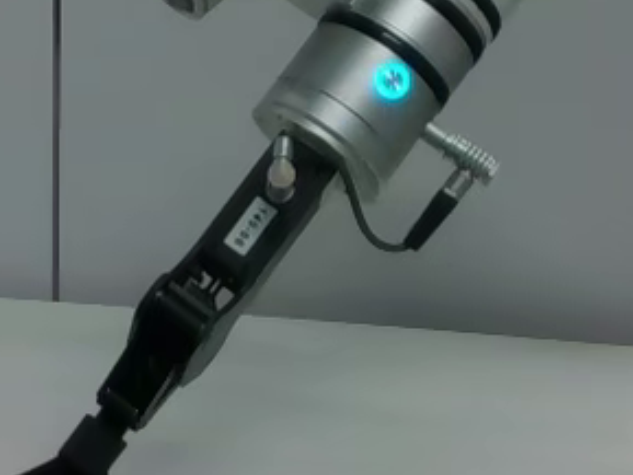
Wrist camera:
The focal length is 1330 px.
Comparing how far pixel column 27, row 226 and pixel column 305, row 90 are from the camera, the nearer is pixel column 305, row 90.
From where the picture was taken, pixel column 77, row 406 is about 63.4 cm away.
In camera coordinates, pixel column 585, row 233 has a depth of 78.7 cm.
Pixel column 585, row 233 and pixel column 49, row 128 sit about 31.7 cm from each other.
Seen from the camera, pixel column 117, row 320 lies at a depth of 76.5 cm.
From where the picture was taken, pixel column 49, row 128 is about 78.4 cm away.
